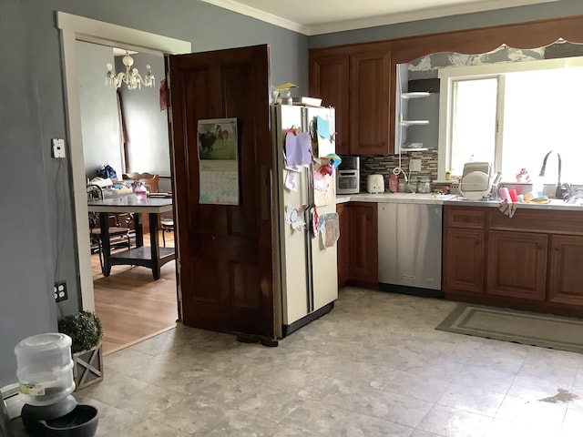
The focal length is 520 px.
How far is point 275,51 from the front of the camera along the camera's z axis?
4711 millimetres

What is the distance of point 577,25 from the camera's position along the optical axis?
3.98 m

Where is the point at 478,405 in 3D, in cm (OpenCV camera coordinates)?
(96, 96, 267)

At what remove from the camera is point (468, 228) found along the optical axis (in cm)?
429

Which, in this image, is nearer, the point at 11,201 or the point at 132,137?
the point at 11,201

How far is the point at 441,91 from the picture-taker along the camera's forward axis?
486cm

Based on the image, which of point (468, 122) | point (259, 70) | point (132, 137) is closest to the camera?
point (259, 70)

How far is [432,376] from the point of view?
3.02m

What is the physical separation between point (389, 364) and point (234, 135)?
5.82ft

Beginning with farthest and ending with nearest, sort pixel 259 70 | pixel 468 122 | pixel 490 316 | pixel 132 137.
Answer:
pixel 132 137
pixel 468 122
pixel 490 316
pixel 259 70

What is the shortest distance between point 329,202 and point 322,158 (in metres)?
0.35

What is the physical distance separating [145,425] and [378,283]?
2.75 m

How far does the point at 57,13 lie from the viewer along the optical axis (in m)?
2.92

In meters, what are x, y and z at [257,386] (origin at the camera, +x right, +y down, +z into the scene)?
(-0.19, 0.95, 2.94)

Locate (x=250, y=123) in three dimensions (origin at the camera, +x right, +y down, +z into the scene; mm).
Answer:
(-274, -628, 3441)

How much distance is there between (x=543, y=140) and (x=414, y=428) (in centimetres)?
307

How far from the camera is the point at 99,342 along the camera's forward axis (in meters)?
3.04

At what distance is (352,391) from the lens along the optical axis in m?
2.86

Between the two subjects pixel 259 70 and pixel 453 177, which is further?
pixel 453 177

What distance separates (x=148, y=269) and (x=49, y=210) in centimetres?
301

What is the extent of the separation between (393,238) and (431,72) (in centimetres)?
162

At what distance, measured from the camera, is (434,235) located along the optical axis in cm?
443

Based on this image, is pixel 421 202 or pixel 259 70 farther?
pixel 421 202
